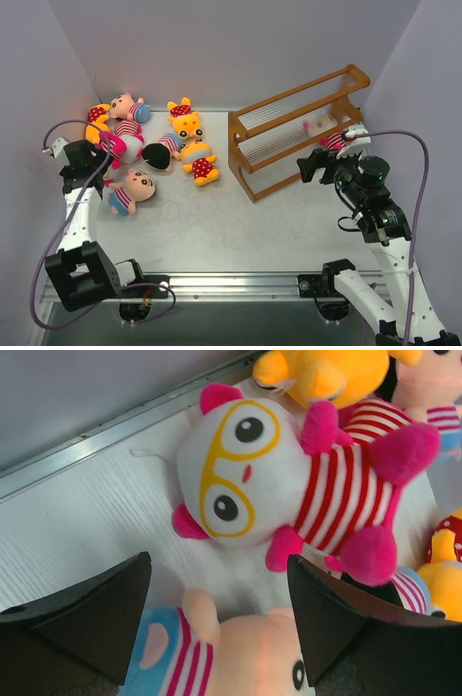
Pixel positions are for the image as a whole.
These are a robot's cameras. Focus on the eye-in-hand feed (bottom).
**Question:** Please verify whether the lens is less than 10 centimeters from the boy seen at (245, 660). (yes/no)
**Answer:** No

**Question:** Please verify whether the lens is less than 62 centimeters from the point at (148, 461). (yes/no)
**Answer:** Yes

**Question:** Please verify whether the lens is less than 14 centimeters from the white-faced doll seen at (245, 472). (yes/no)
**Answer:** No

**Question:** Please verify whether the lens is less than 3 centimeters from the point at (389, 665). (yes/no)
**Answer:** No

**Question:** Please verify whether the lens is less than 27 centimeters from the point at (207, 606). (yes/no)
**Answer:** Yes

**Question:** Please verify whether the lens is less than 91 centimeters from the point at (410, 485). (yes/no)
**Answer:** Yes

